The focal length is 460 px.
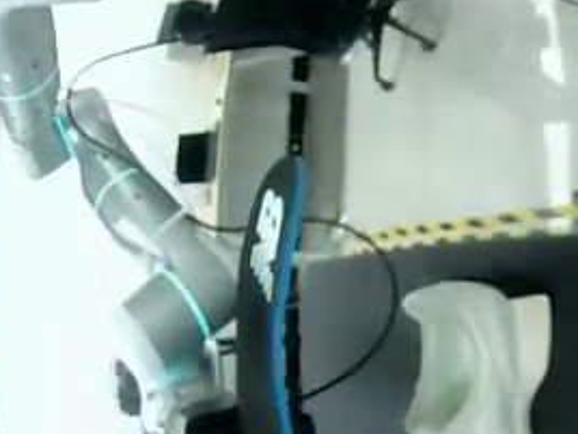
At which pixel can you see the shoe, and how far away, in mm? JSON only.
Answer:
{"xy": [486, 422], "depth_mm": 299}

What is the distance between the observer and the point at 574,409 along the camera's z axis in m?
0.295

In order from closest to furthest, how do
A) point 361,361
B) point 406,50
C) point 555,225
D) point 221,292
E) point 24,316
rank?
point 221,292
point 361,361
point 555,225
point 406,50
point 24,316

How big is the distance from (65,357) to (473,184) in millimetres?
2787

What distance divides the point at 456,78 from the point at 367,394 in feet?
4.872

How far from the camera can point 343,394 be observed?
74.5cm

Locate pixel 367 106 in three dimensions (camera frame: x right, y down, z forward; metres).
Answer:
(0.414, -0.631, 2.509)

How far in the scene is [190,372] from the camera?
479 millimetres

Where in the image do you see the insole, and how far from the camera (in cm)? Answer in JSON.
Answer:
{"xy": [272, 292], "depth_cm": 22.7}

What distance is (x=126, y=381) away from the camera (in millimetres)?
2604

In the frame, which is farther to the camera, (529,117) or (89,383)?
(89,383)

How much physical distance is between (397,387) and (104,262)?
2823 millimetres

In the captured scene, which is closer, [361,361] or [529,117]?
[361,361]

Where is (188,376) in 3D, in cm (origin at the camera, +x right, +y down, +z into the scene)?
(-11.6, 16.9, 47.6)

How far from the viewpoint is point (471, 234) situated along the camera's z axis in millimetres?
1578

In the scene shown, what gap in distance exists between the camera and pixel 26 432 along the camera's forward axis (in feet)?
8.842

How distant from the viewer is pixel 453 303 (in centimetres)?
33.9

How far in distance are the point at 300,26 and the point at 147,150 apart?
1700 mm

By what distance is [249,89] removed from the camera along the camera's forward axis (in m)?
3.494
